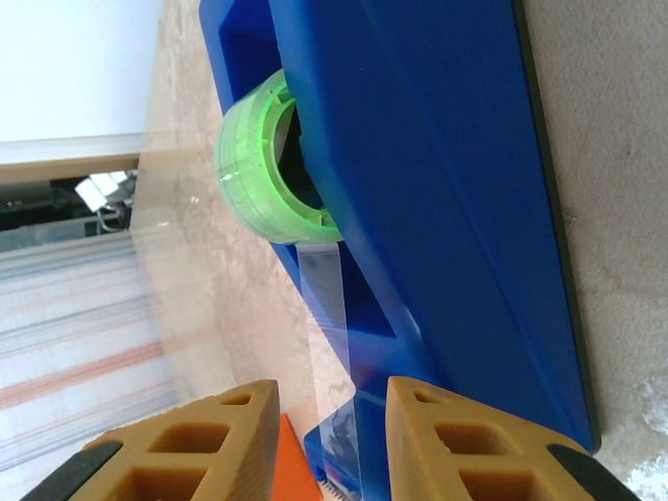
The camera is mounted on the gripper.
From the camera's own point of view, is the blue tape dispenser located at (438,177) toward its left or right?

right

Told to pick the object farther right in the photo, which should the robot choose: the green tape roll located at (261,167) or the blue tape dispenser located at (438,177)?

the blue tape dispenser

